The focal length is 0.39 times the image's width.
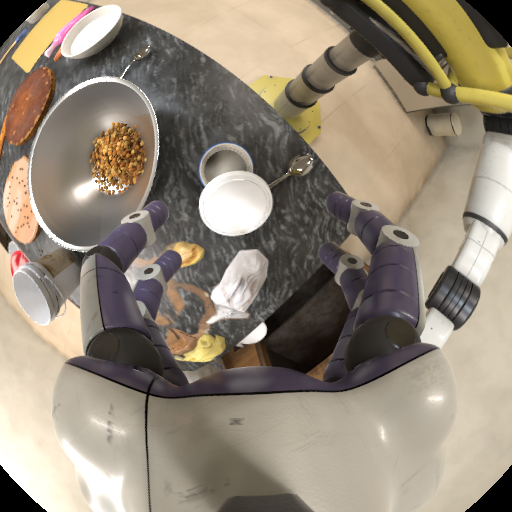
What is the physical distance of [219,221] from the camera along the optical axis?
342 mm

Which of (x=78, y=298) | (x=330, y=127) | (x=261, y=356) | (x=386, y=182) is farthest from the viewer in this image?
(x=386, y=182)

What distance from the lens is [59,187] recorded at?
0.222 m

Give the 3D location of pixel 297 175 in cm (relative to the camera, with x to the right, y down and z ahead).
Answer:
(7.9, -15.3, 35.1)

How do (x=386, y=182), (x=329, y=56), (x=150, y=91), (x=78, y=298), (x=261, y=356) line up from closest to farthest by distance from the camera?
(x=150, y=91) → (x=78, y=298) → (x=329, y=56) → (x=261, y=356) → (x=386, y=182)

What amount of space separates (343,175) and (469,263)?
1.240 meters

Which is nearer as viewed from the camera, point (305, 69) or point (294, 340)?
point (305, 69)

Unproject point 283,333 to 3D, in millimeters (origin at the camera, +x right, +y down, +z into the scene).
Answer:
(166, 467, 1130)

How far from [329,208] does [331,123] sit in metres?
1.409

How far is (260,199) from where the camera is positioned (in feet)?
1.075

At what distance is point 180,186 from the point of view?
330mm

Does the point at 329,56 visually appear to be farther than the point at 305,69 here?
No

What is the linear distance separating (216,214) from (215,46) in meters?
1.451

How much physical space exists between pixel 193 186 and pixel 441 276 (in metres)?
0.556

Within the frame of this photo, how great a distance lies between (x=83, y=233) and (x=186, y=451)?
1.188 ft

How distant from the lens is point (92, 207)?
27.8cm

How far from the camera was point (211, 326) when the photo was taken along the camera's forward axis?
1.489 ft

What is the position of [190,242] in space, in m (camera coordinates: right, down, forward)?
(-0.127, -0.026, 0.372)

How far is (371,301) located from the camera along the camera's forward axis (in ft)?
0.222

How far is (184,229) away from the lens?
0.361m

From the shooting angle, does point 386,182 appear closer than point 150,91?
No

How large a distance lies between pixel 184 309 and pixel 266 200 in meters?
0.297

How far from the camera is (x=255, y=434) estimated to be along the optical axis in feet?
0.080
